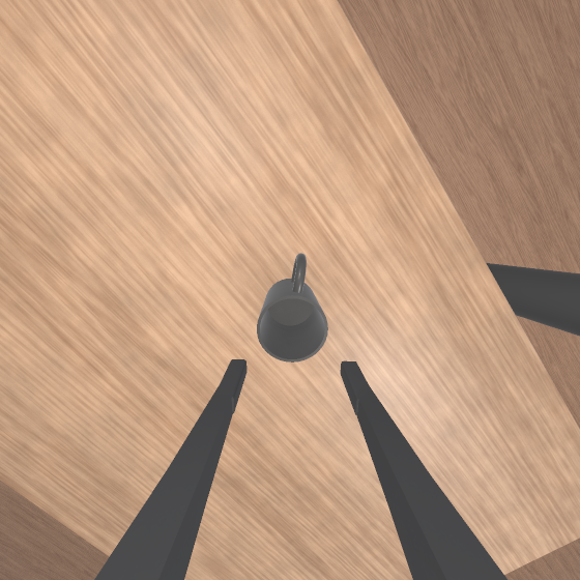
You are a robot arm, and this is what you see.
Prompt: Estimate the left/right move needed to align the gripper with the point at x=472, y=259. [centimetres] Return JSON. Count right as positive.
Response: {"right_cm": 24}

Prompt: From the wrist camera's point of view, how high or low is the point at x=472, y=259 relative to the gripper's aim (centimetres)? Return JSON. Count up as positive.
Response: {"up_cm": 4}

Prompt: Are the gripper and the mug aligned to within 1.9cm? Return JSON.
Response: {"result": false}

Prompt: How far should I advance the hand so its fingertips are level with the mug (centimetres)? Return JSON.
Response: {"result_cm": 17}

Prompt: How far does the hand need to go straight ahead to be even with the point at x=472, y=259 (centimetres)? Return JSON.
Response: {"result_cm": 18}

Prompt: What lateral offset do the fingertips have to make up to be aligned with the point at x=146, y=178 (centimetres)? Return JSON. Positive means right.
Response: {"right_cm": -17}

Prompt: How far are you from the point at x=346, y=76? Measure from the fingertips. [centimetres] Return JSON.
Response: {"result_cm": 31}

